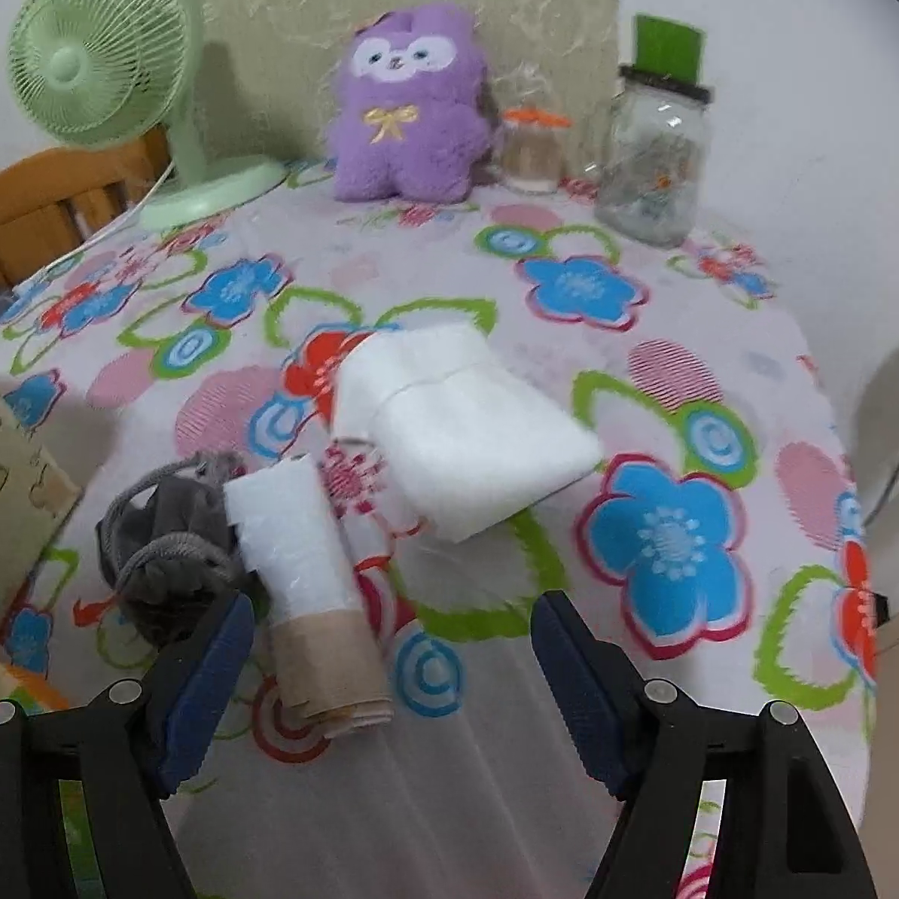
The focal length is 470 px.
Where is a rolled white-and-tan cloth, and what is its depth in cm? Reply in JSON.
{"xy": [312, 587], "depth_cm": 13.4}
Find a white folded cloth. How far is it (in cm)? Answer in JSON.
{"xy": [470, 444], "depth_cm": 15.3}
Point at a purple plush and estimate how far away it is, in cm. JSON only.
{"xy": [410, 105], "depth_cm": 28.1}
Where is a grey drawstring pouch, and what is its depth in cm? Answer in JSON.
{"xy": [169, 557], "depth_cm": 12.6}
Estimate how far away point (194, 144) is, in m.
0.363
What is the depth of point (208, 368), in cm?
23.1
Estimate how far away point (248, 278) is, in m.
0.285
